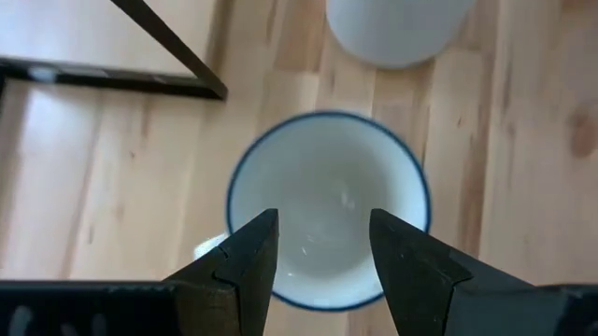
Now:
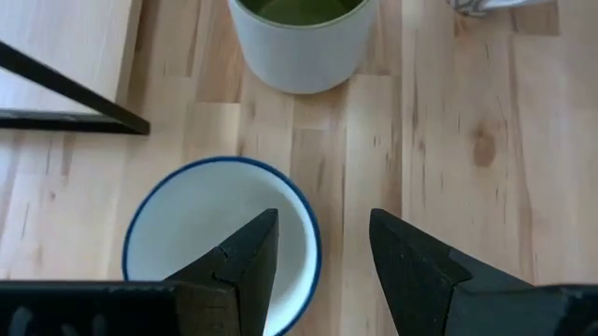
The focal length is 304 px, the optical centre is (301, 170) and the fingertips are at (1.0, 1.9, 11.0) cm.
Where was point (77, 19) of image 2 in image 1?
out of view
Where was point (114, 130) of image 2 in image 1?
[193, 93]
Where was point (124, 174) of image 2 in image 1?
[200, 139]
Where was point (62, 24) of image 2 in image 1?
out of view
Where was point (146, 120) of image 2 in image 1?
[225, 86]
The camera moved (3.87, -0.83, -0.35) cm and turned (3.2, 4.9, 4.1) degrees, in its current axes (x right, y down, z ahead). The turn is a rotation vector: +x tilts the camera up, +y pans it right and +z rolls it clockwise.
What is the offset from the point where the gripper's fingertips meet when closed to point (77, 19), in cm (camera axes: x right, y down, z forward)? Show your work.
Same point in image 1: out of view, so can't triangulate
Depth by eye ≈ 21.4 cm
Right of the camera ≈ -16.0 cm
Down from the camera ≈ -10.9 cm
Offset = (right, down, depth) - fingertips = (-16.0, -10.9, 21.4) - (1.0, 1.9, 11.0) = (-17.0, -12.8, 10.4) cm
Is that point where the fingertips would close? no
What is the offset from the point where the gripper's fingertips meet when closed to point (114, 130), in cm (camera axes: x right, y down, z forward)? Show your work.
Same point in image 1: (193, 93)
Lens distortion: small
With the camera's turn undone = (193, 93) rotated by (-3.2, -4.9, -4.1) degrees = (159, 117)
Shift in x = 159 - 114 = 45 px
Pixels from centre = 159 - 301 = -142 px
Depth = (focal length · move right - pixels from centre · move ahead) / shift = (304 · 3.87 - (-142) · (-0.35)) / 45 = (1176.48 - 49.7) / 45 = 1126.78 / 45 = 25.0 cm
Right of the camera ≈ -15.5 cm
Down from the camera ≈ -3.4 cm
Offset = (right, down, depth) - fingertips = (-15.5, -3.4, 25.0) - (1.0, 1.9, 11.0) = (-16.5, -5.3, 14.0) cm
Is that point where the fingertips would close? no
